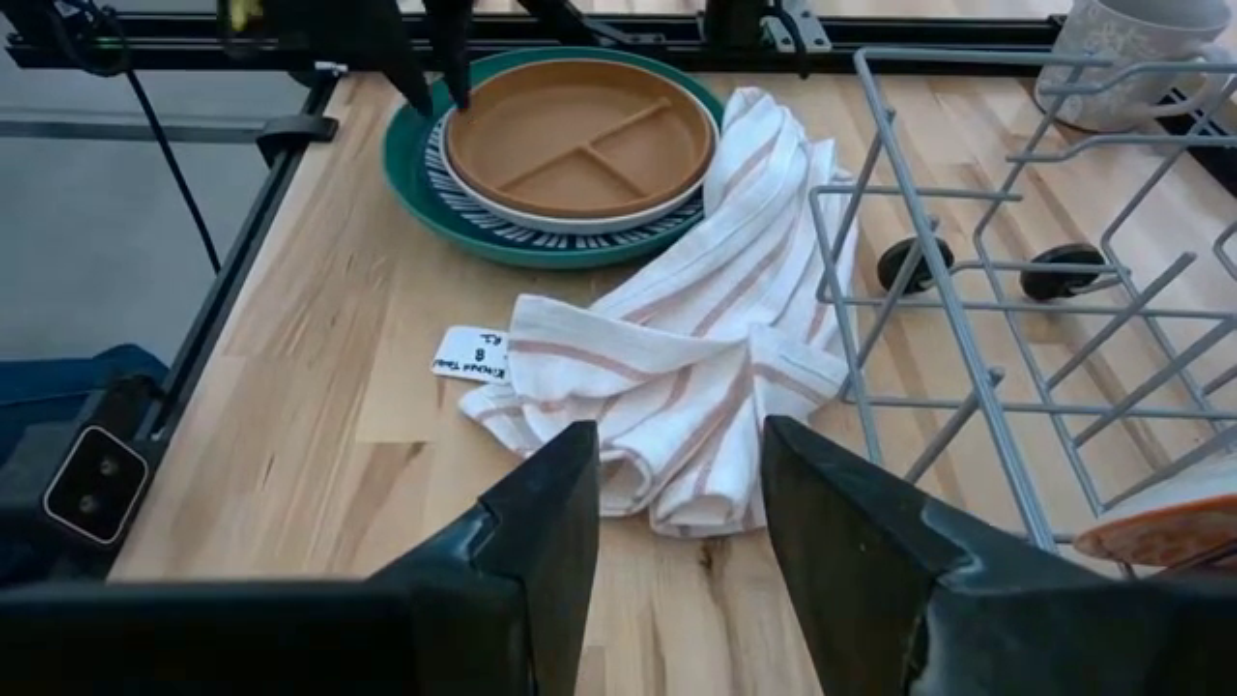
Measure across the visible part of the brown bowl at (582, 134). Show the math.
True span ~ 18.2 cm
Edges: (447, 139), (712, 139)
Apparent span = 712 - 447 = 265 px
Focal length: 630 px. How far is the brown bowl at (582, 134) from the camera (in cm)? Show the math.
Depth = focal length * true span / apparent span = 630 * 18.2 / 265 = 43.3 cm
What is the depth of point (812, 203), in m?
0.373
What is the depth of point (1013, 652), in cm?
4.6
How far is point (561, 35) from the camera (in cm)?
55.9
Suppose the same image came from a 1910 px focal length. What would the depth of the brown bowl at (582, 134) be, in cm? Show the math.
Depth = focal length * true span / apparent span = 1910 * 18.2 / 265 = 131.2 cm
